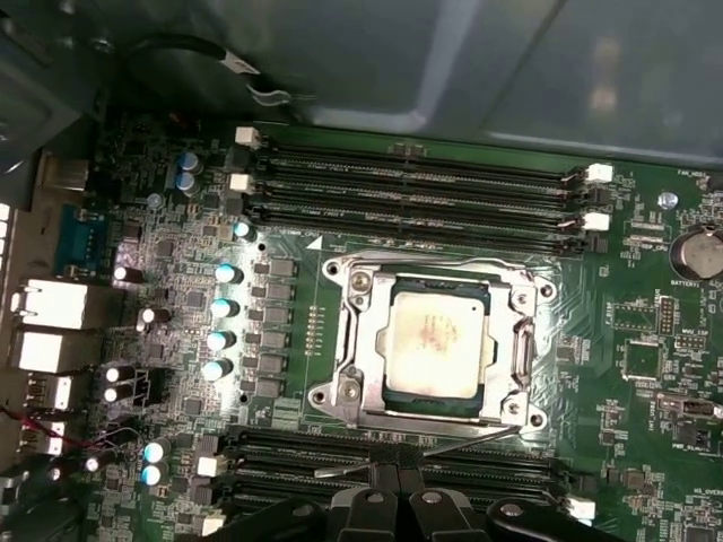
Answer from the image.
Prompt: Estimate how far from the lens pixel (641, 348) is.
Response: 19.5 centimeters

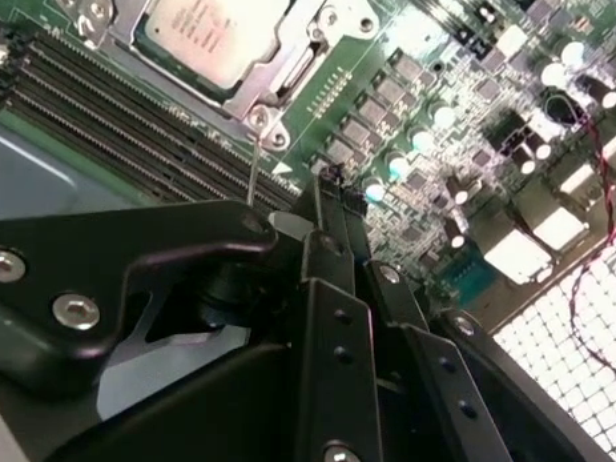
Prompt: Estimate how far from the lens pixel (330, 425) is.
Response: 6.8 centimeters

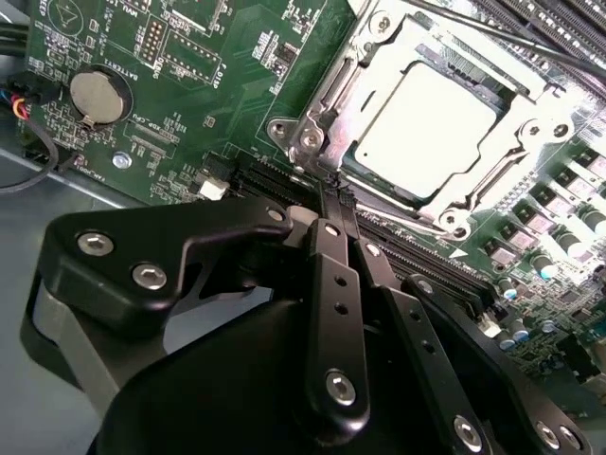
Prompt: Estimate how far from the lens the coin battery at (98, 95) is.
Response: 14.0 centimeters

